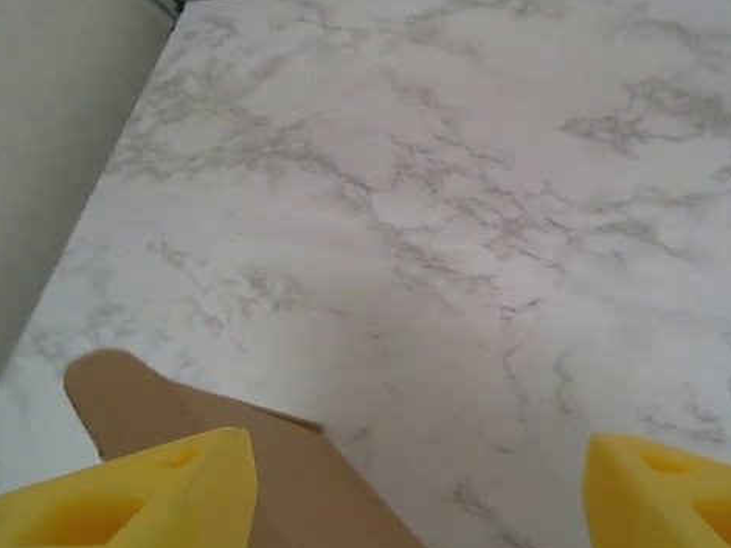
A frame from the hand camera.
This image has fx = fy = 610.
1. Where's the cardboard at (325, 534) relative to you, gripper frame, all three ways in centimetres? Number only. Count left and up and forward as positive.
(4.6, -18.9, 13.7)
